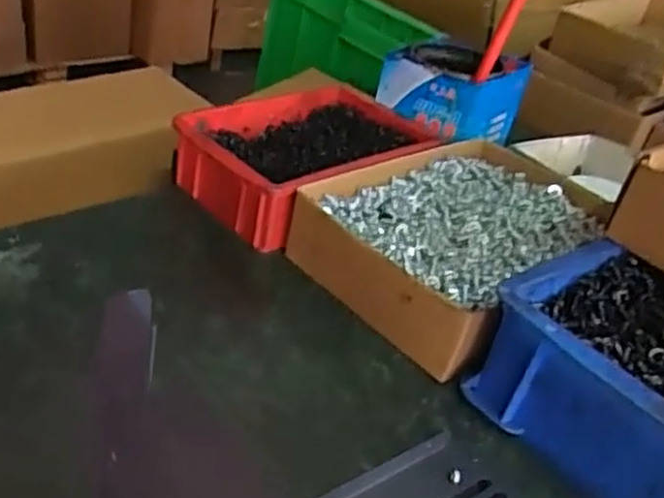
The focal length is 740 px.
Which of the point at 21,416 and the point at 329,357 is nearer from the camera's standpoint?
the point at 21,416

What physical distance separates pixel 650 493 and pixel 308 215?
10.57 inches

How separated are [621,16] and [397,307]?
628mm

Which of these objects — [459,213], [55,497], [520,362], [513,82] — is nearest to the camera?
[55,497]

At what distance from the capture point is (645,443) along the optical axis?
0.399m

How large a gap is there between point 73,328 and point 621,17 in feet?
2.534

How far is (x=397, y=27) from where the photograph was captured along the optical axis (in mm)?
1107

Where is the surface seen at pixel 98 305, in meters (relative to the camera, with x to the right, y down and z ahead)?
(-0.157, 0.038, 0.477)

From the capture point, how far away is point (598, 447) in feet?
1.377

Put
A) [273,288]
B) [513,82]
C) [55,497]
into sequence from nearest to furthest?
1. [55,497]
2. [273,288]
3. [513,82]

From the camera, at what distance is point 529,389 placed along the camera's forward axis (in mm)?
435

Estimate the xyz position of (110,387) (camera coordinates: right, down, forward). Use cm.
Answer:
(-13.0, 8.2, 41.6)

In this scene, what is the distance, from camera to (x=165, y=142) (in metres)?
0.973

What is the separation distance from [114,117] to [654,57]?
641 mm

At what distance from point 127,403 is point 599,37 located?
0.645m

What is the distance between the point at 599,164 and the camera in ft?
2.517

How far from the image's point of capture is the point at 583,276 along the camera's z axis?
48.1cm

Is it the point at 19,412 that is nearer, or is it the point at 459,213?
the point at 19,412

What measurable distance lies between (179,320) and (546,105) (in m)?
0.512

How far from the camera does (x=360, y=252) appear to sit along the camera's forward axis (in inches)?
19.61

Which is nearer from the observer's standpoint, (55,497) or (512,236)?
(55,497)

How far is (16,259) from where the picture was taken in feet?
1.620

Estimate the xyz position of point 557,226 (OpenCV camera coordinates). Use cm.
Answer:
(16.4, -1.4, 59.7)
